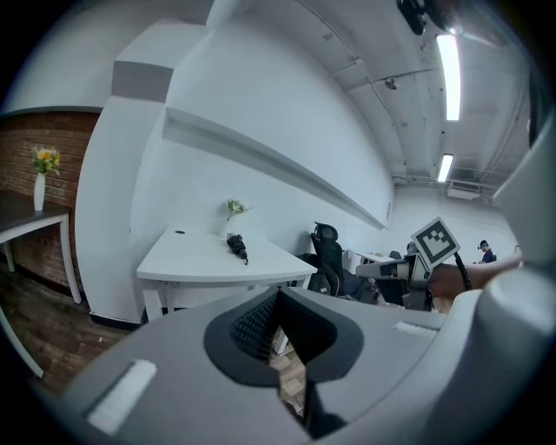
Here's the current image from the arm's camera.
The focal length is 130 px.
(1) Tell me how far into the scene the spot at pixel [167, 229] sits, measured from the camera.
[A] 0.699 m
[B] 3.215 m
[C] 1.499 m
[D] 6.896 m
Solution: A
(2) Tell me how far into the scene the spot at pixel [314, 160] sits, measured from the camera.
[A] 0.766 m
[B] 1.157 m
Solution: B
(3) Tell me how far into the scene the spot at pixel [246, 301] sits, measured from the camera.
[A] 0.128 m
[B] 0.051 m
[C] 0.081 m
Solution: C
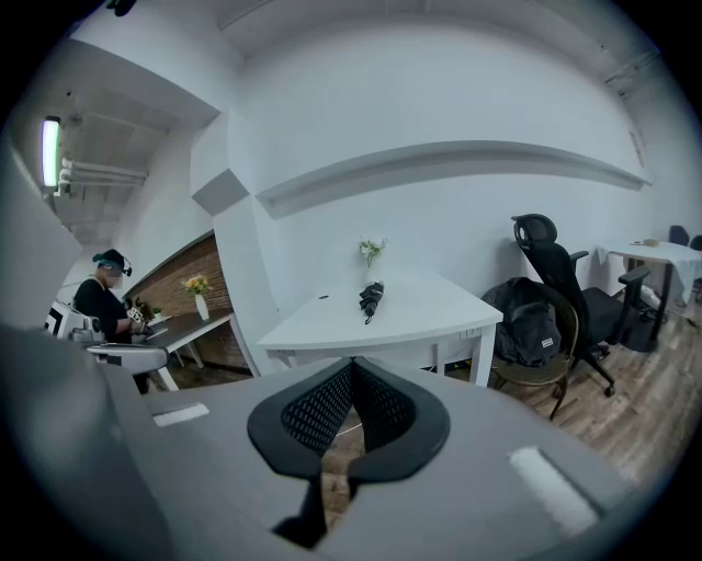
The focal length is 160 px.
(4) Tell me how far into the scene the spot at pixel [376, 221] sits, measured from the camera.
[A] 0.928 m
[B] 0.478 m
[C] 1.802 m
Solution: A
(5) Tell me how far into the scene the spot at pixel [438, 170] sits, measured from the camera.
[A] 0.801 m
[B] 1.630 m
Solution: A
(6) Tell me how far into the scene the spot at pixel [282, 273] sits, measured from the camera.
[A] 1.050 m
[B] 0.540 m
[C] 2.040 m
Solution: A
